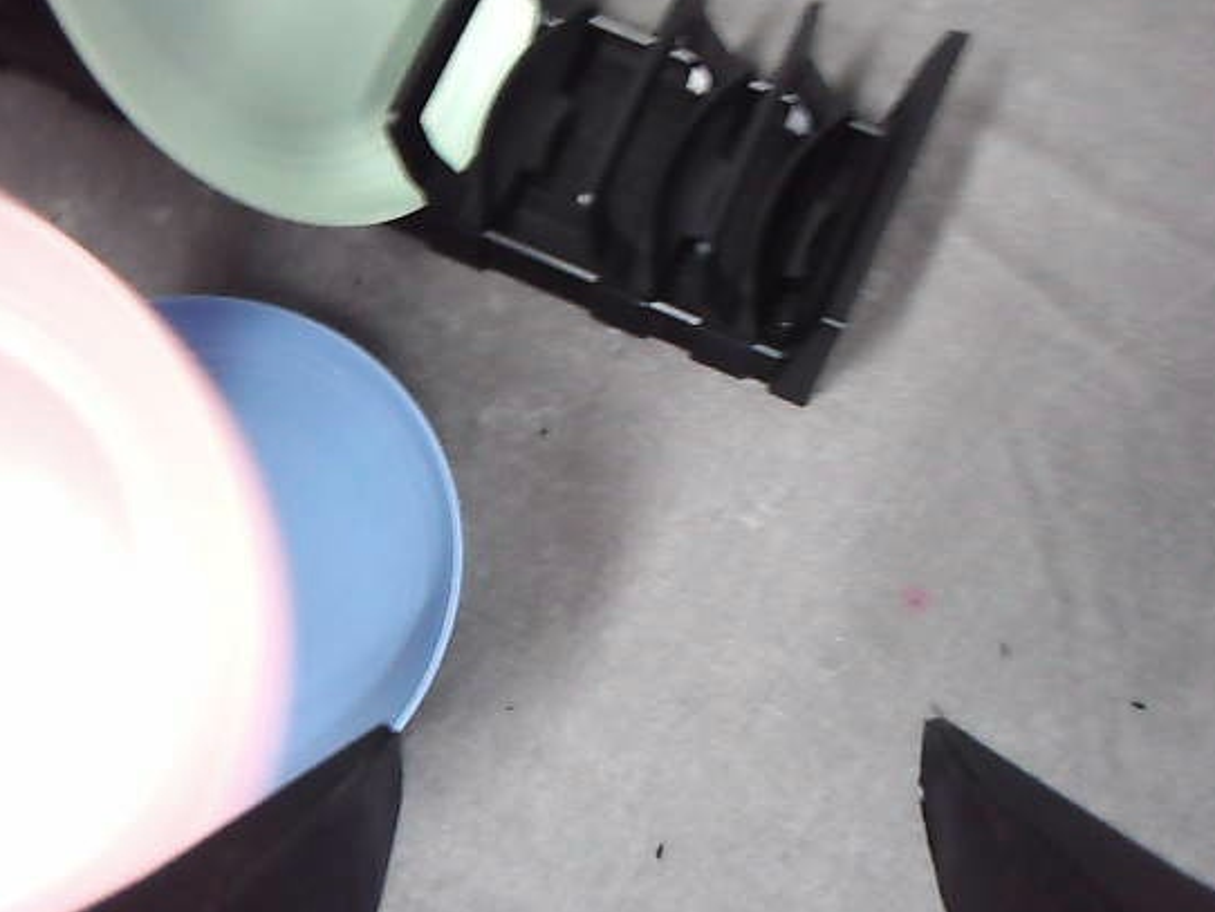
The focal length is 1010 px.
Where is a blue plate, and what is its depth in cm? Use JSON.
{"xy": [353, 462], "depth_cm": 38.4}
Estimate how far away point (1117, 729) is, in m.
0.378
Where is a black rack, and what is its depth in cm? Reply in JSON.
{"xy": [696, 198], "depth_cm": 39.8}
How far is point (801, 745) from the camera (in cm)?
37.4
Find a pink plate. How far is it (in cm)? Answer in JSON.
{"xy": [108, 612], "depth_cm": 24.3}
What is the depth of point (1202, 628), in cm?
38.6
